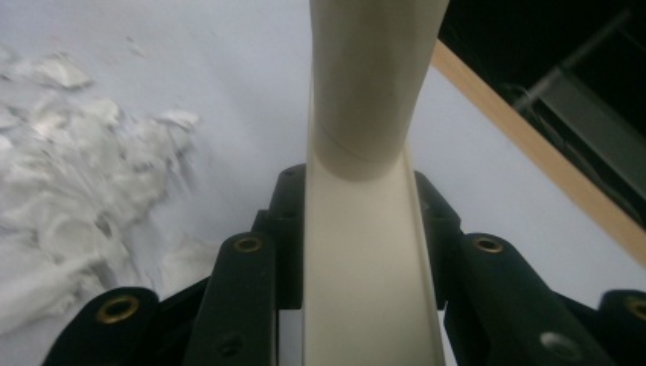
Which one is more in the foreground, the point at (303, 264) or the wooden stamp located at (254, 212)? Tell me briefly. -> The camera can't see the wooden stamp from here.
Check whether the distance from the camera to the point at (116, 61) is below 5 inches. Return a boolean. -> false
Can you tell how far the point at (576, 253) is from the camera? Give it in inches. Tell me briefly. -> Somewhere near 11 inches.
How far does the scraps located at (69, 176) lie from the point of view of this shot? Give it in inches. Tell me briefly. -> 7 inches from the camera.
